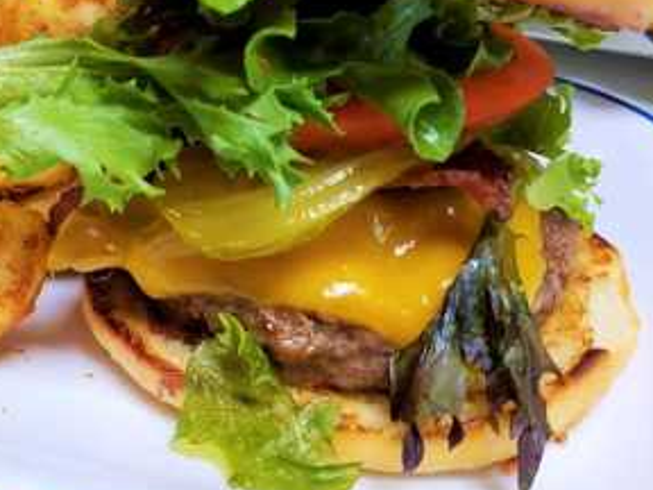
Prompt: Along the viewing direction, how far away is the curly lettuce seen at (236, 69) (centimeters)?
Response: 32.5 cm

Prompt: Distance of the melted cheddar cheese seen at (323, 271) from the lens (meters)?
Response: 0.328 m

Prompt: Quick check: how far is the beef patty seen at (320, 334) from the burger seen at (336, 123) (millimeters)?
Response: 39 mm

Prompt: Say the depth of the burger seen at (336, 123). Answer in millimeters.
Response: 326 mm

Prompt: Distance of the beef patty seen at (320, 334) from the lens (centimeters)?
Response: 32.9 cm

